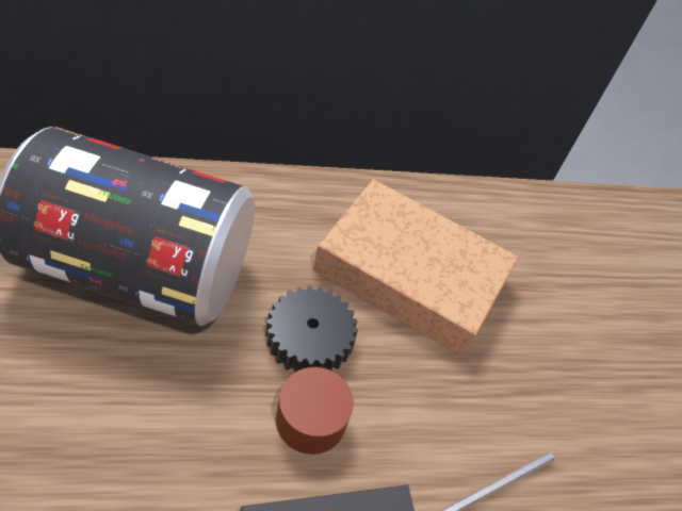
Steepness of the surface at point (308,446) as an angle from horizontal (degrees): 90 degrees
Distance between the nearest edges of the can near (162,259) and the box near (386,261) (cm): 3.7 cm
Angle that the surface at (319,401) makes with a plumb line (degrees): 90 degrees
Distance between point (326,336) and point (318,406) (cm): 4.4 cm
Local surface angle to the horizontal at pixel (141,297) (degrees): 86 degrees
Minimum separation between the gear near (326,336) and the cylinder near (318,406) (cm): 0.6 cm
